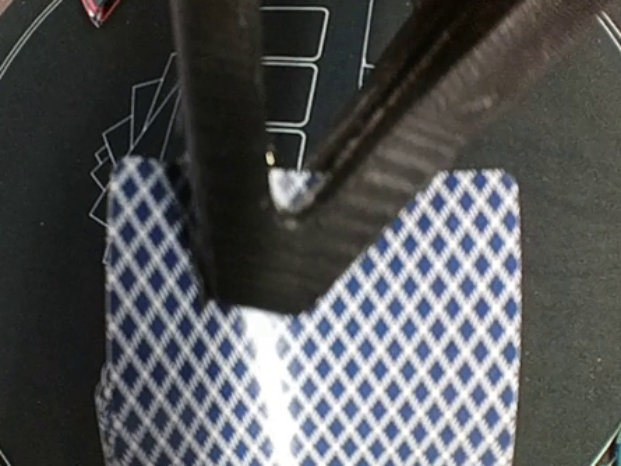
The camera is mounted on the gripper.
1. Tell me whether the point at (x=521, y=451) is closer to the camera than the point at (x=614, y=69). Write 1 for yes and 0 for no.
1
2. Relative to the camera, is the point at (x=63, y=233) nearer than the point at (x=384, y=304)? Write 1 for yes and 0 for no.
0
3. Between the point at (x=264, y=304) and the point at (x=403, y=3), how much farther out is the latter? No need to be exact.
0.15 metres
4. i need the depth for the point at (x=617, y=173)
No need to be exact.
0.17 metres
